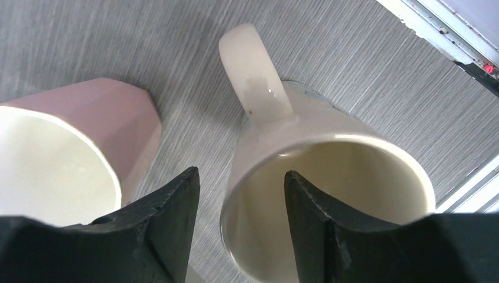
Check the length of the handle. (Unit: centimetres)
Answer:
Roughly 4.3 centimeters.
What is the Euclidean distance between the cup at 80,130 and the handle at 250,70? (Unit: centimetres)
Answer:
About 8.5 centimeters apart.
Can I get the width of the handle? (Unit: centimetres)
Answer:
1.9 centimeters
